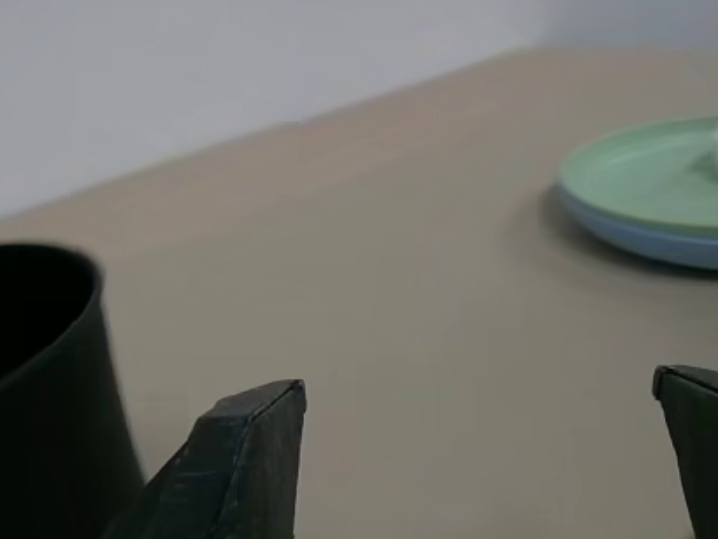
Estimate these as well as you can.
How far into the scene is the mint green plate at (x=676, y=179), counting from the camera? I need it in millimetres. 413 millimeters.
Is the light blue plate at (x=694, y=244) set back farther from the camera than the spot at pixel (x=634, y=148)? Answer yes or no. No.
Could you figure out which of the spot at pixel (x=604, y=222) and the spot at pixel (x=285, y=525) is farther away? The spot at pixel (x=604, y=222).
Looking at this photo, would you say the spot at pixel (x=701, y=153) is nearer to the camera than the spot at pixel (x=11, y=409)? Answer yes or no. No.
